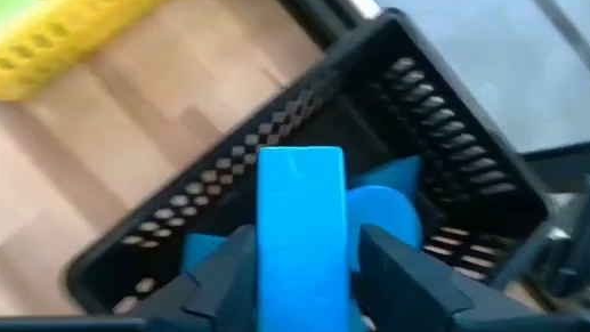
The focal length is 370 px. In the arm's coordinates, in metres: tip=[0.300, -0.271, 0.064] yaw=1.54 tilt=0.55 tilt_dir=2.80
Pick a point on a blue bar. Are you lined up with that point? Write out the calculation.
Blue bar: pixel (301, 199)
Where the gripper would land: (310, 240)
Error right in the picture ~ -0.007 m
Error up in the picture ~ 0.011 m
Picture right, in the arm's axes = (cos(yaw), sin(yaw)) = (cos(1.54), sin(1.54)) = (0.031, 1.000)
Picture up, in the arm's axes = (-sin(yaw), cos(yaw)) = (-1.000, 0.031)
Move = error right * picture right + error up * picture up = -0.007 * (0.031, 1.000) + 0.011 * (-1.000, 0.031) = (-0.011, -0.007) m
Goal = tip + move = (0.300, -0.271) + (-0.011, -0.007) = (0.289, -0.278) m
Distance to move = sqrt((-0.011)**2 + (-0.007)**2) = 0.013 m
Lined up (within 0.02 m)? 0.013 < 0.02, so yes
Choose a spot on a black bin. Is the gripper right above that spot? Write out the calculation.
Black bin: pixel (452, 119)
Where the gripper would land: (310, 240)
Error right in the picture ~ 0.069 m
Error up in the picture ~ 0.050 m
Picture right, in the arm's axes = (cos(yaw), sin(yaw)) = (cos(1.54), sin(1.54)) = (0.031, 1.000)
Picture up, in the arm's axes = (-sin(yaw), cos(yaw)) = (-1.000, 0.031)
Move = error right * picture right + error up * picture up = 0.069 * (0.031, 1.000) + 0.050 * (-1.000, 0.031) = (-0.048, 0.071) m
Goal = tip + move = (0.300, -0.271) + (-0.048, 0.071) = (0.252, -0.200) m
Distance to move = sqrt((-0.048)**2 + 0.071**2) = 0.086 m
Lined up (within 0.02 m)? 0.086 >= 0.02, so no
